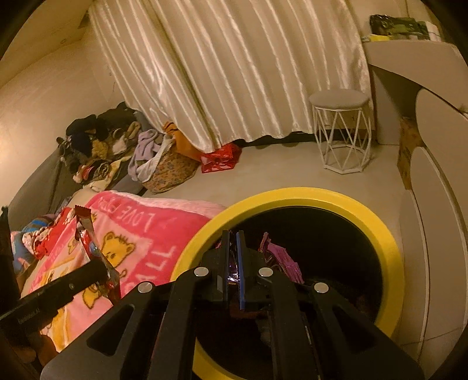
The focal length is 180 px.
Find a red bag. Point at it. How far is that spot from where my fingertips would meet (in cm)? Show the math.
Where the fingertips would meet: at (234, 241), depth ≈ 12.9 cm
Red bag: at (225, 157), depth ≈ 145.2 cm
Ahead = object depth - fingertip depth = 145.2 - 12.9 = 132.3 cm
Right of the fingertips ≈ -6.8 cm
Down from the fingertips ≈ -31.7 cm
Straight-line distance = sqrt(ahead^2 + right^2 + down^2) = sqrt(132.3^2 + (-6.8)^2 + (-31.7)^2) = 136.2 cm
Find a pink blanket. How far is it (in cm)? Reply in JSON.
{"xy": [142, 235], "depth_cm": 34.5}
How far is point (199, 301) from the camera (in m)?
0.067
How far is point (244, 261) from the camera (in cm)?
9.0
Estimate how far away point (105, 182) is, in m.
1.386
